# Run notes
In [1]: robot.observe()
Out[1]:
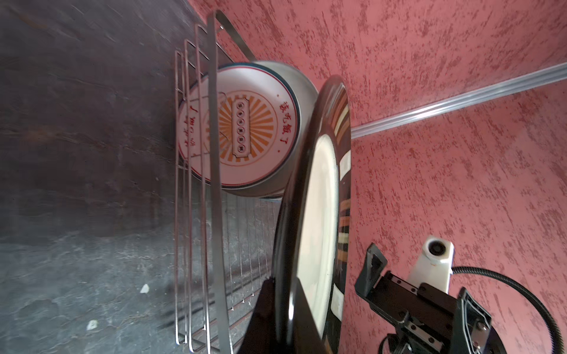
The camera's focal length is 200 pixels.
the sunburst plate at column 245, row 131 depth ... 28.9 cm
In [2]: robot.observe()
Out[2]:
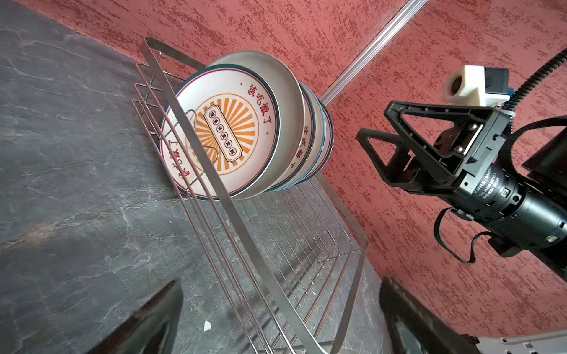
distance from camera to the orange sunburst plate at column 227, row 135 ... 27.8 cm
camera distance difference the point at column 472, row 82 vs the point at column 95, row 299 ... 4.7 cm
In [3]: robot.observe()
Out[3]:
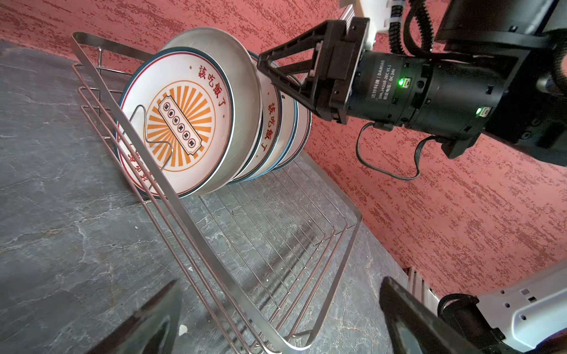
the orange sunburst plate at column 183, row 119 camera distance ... 25.6 cm
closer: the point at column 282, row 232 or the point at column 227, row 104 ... The point at column 227, row 104
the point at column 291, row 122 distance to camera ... 31.0 cm
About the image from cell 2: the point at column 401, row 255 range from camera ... 68.9 cm
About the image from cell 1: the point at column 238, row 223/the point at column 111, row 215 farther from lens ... The point at column 238, row 223
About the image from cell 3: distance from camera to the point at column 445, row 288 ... 61.4 cm
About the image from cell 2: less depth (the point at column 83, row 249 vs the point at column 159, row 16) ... The point at column 83, row 249
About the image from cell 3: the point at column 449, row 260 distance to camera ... 60.4 cm
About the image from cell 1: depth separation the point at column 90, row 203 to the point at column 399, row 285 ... 10.5 cm
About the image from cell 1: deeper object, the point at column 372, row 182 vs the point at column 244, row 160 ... The point at column 372, row 182
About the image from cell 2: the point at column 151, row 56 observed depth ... 24.0 cm
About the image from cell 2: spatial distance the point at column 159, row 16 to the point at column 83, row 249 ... 42.2 cm
